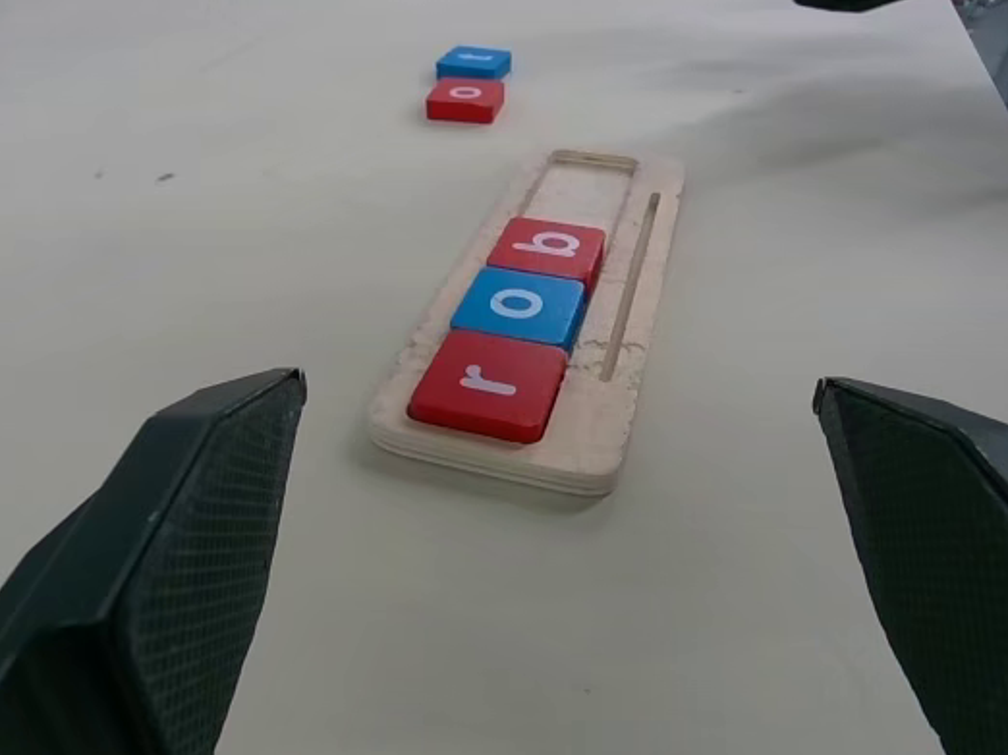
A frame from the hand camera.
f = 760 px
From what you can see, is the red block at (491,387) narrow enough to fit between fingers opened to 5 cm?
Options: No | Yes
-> Yes
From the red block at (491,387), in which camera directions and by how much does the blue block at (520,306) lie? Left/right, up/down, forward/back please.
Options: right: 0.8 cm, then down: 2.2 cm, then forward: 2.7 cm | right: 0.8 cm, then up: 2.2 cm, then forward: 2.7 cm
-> right: 0.8 cm, then up: 2.2 cm, then forward: 2.7 cm
